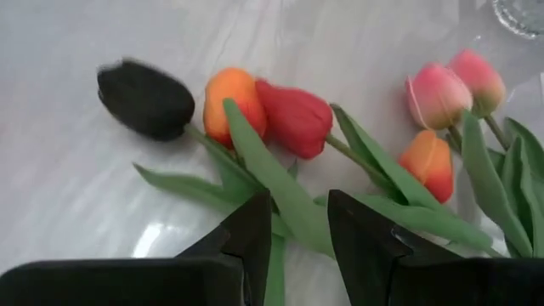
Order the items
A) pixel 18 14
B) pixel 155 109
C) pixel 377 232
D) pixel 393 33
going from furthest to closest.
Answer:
1. pixel 393 33
2. pixel 18 14
3. pixel 155 109
4. pixel 377 232

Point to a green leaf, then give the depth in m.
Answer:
[280,191], 0.131 m

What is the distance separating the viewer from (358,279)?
0.254 ft

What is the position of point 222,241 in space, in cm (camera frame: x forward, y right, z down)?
(6.5, -1.2, 2.0)

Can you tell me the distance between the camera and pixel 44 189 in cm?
13.9

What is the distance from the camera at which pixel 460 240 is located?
0.15 meters

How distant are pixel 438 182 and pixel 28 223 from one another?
211mm

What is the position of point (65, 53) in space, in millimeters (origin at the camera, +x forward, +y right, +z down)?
(165, -127, -62)

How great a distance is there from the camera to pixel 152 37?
0.18m

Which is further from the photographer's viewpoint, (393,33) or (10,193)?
(393,33)

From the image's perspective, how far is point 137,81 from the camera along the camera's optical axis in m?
0.14

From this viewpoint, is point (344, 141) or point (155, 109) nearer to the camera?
point (155, 109)

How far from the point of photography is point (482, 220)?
17.7 cm

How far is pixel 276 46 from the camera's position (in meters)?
0.20

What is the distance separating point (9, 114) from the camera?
148 millimetres

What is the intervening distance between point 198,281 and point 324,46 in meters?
0.20

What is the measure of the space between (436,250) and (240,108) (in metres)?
0.10

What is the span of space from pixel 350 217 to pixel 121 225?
4.66 inches
